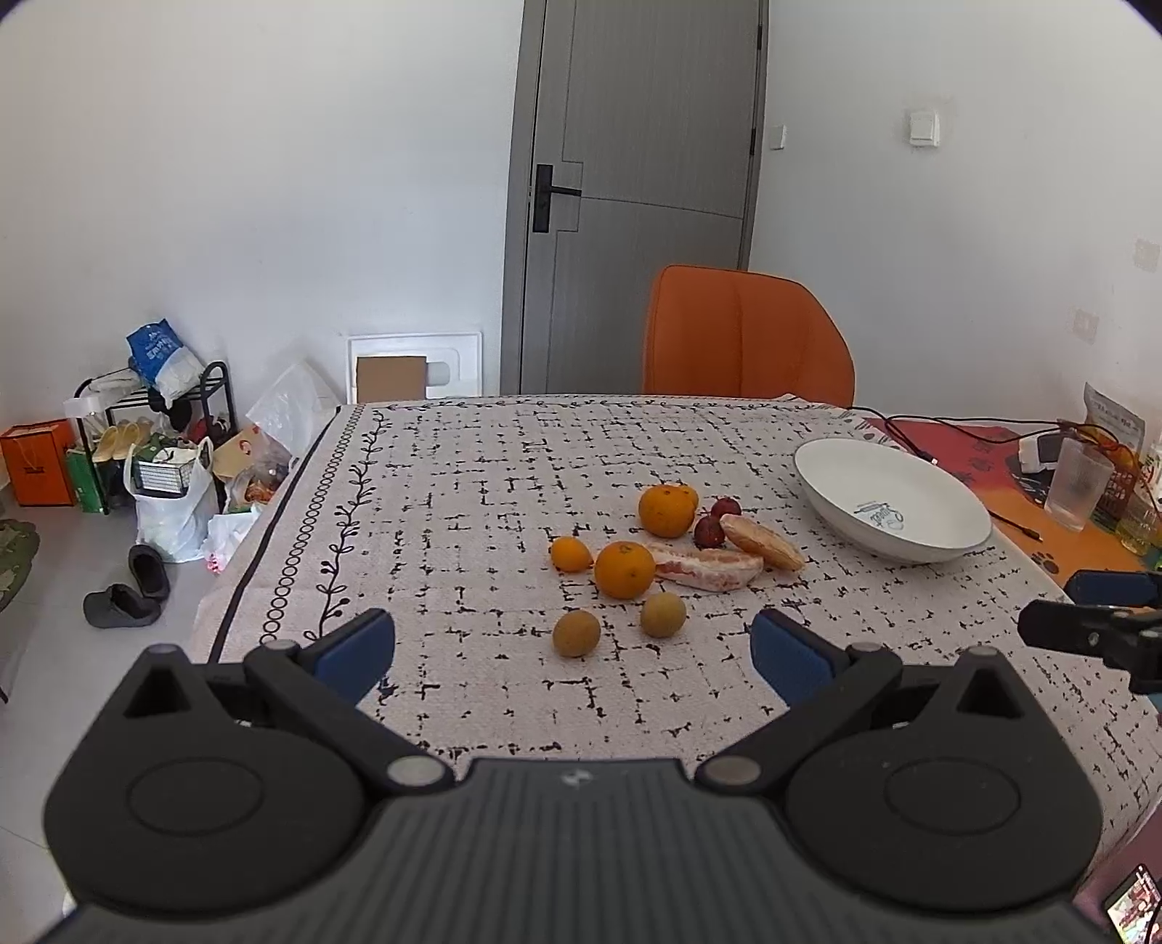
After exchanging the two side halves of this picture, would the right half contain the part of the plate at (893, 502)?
no

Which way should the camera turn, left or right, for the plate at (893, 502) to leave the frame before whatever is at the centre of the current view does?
left

